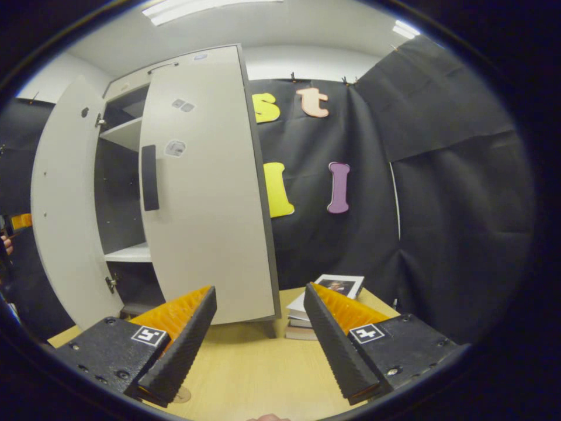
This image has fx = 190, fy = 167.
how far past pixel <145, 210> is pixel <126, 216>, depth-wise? Approximately 23 cm.
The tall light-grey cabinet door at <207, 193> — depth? Approximately 33 cm.
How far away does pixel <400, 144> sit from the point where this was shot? Approximately 75 cm.
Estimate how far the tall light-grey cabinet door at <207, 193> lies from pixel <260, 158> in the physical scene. Approximately 13 cm.
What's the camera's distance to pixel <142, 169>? Approximately 28 cm.
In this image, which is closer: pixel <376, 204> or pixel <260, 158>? Pixel <260, 158>.
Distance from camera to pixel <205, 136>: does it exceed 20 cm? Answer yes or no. Yes.
